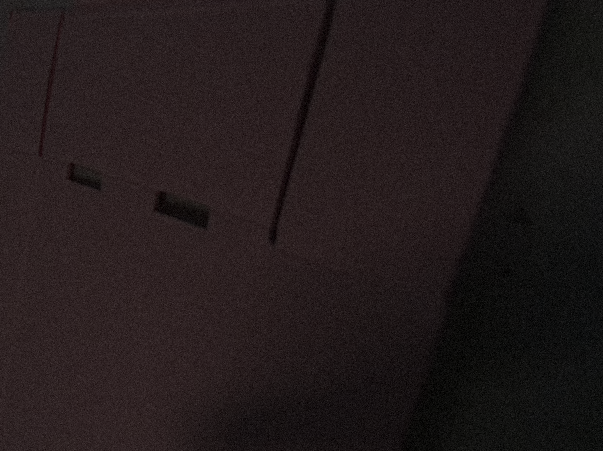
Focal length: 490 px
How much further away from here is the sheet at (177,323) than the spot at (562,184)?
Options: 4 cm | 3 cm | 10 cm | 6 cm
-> 3 cm
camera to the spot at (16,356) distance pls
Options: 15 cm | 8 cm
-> 15 cm
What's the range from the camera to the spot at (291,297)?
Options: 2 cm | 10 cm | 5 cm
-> 10 cm
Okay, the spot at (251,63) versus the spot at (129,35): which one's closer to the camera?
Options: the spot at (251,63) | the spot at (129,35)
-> the spot at (251,63)
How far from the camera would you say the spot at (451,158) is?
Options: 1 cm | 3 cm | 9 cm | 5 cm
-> 9 cm
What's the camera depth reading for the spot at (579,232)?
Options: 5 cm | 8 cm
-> 8 cm
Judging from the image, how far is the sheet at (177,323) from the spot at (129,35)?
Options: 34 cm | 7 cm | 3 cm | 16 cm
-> 7 cm
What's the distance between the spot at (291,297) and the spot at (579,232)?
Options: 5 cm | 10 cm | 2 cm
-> 5 cm
